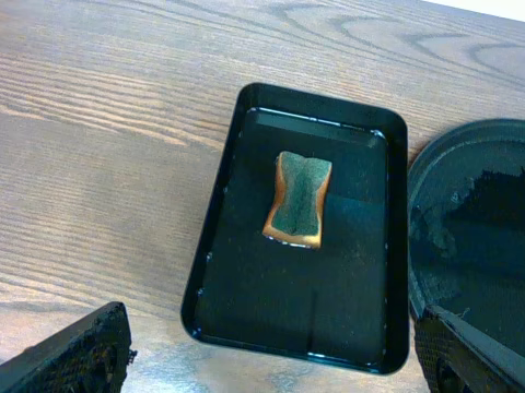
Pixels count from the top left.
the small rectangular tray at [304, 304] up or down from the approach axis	down
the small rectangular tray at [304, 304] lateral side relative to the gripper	right
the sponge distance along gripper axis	22 centimetres
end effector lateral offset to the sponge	right 2 centimetres
